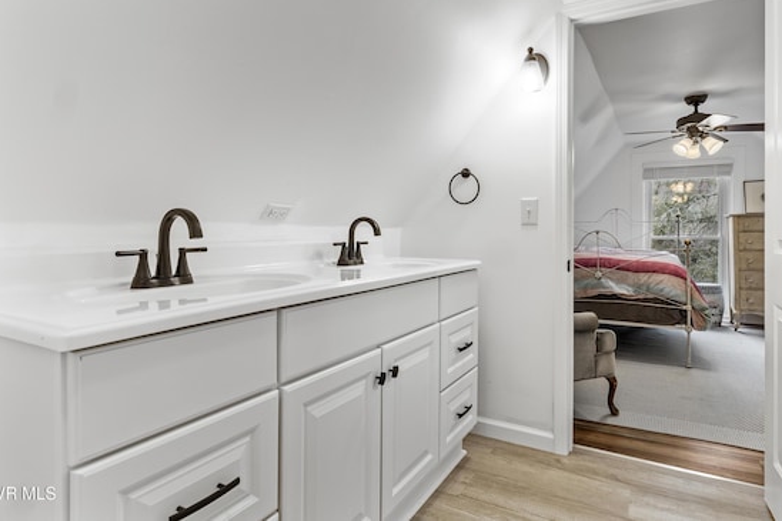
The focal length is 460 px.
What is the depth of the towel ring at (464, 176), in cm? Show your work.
Opposite edges: (464, 167), (464, 205)
Actual size ≈ 19.4 cm
Size in pixels = 205 - 167 = 38 px
Distance = focal length × actual size / size in pixels = 460 × 19.4 / 38 = 234.8 cm
